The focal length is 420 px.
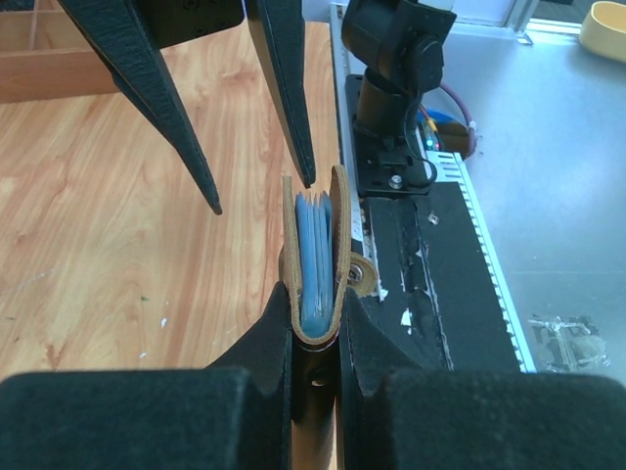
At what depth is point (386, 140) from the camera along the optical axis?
1.417 feet

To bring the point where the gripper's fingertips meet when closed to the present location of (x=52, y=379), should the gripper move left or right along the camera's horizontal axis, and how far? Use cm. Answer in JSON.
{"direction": "left", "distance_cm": 2.4}

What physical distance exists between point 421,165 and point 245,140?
0.180 m

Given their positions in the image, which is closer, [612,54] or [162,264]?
[162,264]

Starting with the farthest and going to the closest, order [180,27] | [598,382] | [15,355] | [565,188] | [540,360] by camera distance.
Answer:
[565,188]
[540,360]
[15,355]
[180,27]
[598,382]

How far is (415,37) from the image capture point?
34.4 centimetres

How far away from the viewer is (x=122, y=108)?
0.451m

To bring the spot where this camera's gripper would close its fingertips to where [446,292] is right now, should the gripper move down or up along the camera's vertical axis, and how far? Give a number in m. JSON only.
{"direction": "down", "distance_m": 0.026}

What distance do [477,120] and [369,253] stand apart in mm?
250

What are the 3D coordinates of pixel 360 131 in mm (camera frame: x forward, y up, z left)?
(443, 108, -50)

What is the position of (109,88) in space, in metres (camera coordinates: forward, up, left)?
(0.460, 0.157, 0.219)

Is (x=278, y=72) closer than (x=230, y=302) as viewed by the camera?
Yes

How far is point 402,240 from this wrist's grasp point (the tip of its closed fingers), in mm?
236

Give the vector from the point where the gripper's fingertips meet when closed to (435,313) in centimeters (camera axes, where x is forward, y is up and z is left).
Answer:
(17.8, -4.2, -9.2)

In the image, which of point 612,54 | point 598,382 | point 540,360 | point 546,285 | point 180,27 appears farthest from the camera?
point 612,54

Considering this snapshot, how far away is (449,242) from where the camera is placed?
14.58 inches

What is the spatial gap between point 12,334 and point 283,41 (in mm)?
278

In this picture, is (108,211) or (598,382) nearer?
(598,382)

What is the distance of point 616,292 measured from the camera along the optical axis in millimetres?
353

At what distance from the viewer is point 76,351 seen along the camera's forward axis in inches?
11.25

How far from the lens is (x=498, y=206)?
40.7cm

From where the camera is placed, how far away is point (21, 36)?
0.469 m

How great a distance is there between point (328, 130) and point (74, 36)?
29.3 centimetres

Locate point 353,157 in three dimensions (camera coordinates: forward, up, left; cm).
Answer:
(43.2, 7.9, -4.2)

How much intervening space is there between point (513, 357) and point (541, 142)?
0.288 metres

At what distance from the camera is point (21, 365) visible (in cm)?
27.7

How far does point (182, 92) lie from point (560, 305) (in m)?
0.434
